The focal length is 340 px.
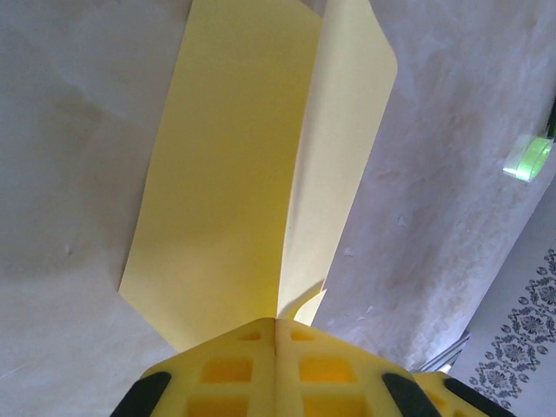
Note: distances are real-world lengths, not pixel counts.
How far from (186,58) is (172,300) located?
0.075 meters

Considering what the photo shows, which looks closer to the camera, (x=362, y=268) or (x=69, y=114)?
(x=69, y=114)

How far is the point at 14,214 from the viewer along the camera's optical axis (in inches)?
3.08

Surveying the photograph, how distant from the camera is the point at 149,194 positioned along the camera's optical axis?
0.318ft

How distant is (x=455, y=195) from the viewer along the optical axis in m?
0.264

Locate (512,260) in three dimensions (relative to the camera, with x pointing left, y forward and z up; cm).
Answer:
(-42.3, 59.3, -8.6)

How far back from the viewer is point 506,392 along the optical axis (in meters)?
0.595

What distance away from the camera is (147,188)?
96mm

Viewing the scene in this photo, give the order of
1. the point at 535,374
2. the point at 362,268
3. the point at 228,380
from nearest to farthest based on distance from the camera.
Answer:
the point at 228,380 → the point at 362,268 → the point at 535,374

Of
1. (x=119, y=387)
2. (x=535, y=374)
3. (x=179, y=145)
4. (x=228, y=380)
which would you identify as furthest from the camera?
(x=535, y=374)

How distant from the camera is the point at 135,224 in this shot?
0.099 m

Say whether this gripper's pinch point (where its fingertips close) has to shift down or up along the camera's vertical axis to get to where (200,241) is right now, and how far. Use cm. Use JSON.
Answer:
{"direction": "up", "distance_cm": 2.5}

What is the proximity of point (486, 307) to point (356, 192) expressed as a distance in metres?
0.599

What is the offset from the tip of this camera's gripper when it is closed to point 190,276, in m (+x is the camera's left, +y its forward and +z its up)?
(0.028, 0.021, 0.012)

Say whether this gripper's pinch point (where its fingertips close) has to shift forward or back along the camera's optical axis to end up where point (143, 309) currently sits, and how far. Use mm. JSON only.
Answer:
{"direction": "forward", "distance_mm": 20}

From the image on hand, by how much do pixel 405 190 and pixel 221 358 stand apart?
0.165m

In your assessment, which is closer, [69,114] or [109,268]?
[69,114]

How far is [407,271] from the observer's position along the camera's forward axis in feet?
0.874

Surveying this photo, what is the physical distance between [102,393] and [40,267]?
5.9cm

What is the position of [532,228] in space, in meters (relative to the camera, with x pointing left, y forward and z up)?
(-0.444, 0.577, -0.030)

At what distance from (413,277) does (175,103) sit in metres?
0.253

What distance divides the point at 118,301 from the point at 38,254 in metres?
0.030

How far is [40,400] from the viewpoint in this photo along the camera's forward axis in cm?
10.4

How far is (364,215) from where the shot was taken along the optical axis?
18.3 centimetres

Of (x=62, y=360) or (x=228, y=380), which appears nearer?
(x=228, y=380)

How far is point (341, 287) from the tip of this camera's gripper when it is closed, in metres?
0.118

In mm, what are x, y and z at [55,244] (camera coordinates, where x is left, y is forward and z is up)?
(56, 87, -8)
